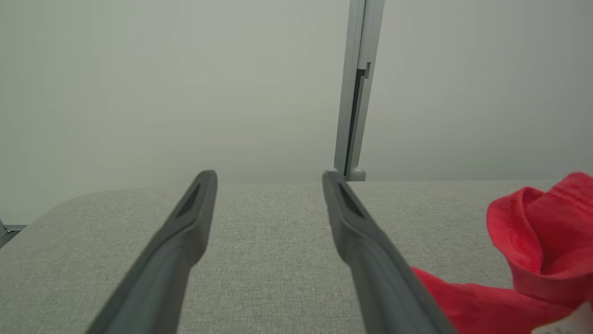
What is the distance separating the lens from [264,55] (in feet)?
1.933

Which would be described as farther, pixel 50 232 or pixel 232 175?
pixel 232 175

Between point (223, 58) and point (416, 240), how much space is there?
51.1cm

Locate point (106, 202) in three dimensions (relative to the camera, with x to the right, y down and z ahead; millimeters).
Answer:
(-285, 54, 396)

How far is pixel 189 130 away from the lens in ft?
2.173

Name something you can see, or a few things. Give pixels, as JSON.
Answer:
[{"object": "garment", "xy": [557, 231]}]

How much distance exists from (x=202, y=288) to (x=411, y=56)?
607mm

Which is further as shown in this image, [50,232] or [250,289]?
[50,232]

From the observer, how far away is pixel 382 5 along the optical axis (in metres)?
0.556

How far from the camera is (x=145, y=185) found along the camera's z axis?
2.398 feet

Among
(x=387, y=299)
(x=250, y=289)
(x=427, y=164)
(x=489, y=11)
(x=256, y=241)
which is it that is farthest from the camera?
(x=427, y=164)

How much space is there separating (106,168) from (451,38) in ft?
2.927

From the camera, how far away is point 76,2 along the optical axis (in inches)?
20.22

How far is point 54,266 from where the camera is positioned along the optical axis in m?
0.275

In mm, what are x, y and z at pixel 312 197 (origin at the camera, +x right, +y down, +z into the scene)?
(24, 43, 404)

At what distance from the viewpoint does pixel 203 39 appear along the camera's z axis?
1.857 ft

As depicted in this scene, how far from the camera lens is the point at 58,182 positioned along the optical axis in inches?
28.19
